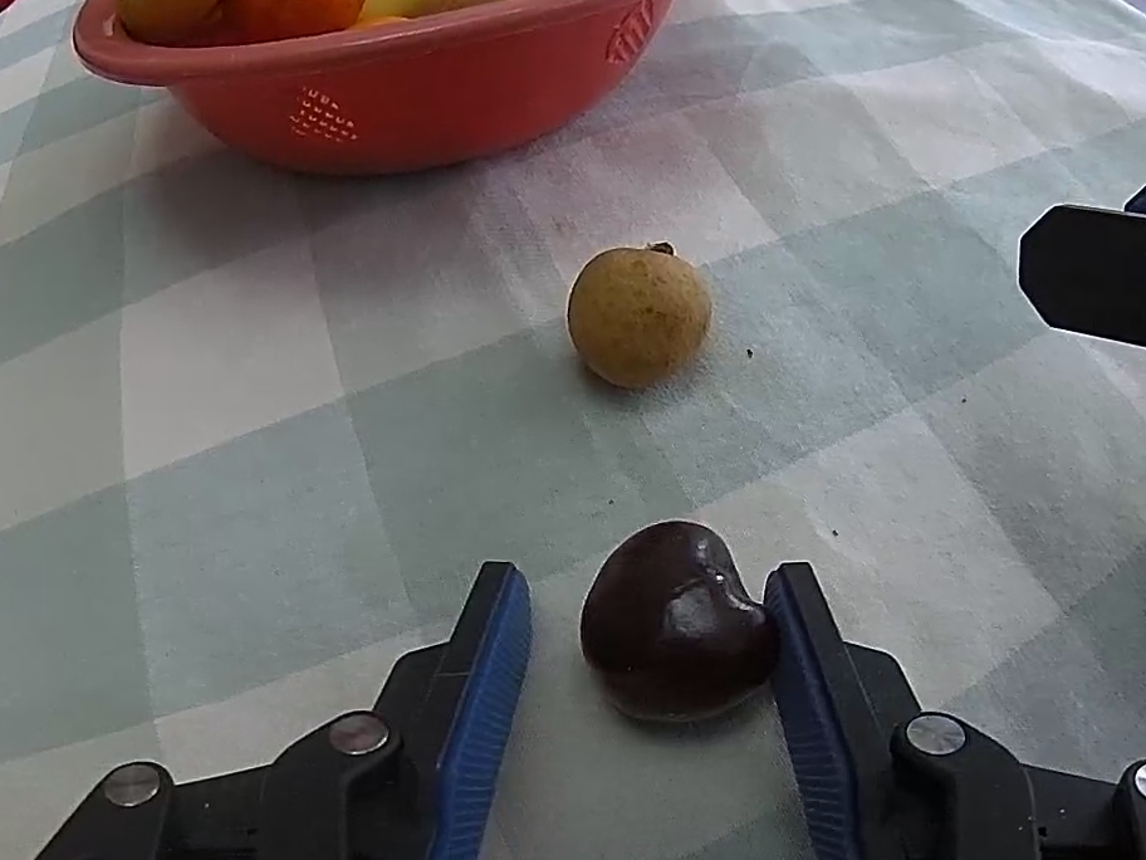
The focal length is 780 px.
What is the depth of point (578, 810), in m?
0.11
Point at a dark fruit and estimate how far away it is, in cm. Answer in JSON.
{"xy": [677, 624], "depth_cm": 10.6}
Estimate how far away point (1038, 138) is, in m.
0.21
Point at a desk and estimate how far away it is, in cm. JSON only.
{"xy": [38, 464], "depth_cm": 13.5}
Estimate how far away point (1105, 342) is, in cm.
16.6
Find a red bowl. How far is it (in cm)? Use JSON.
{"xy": [442, 113], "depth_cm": 16.1}
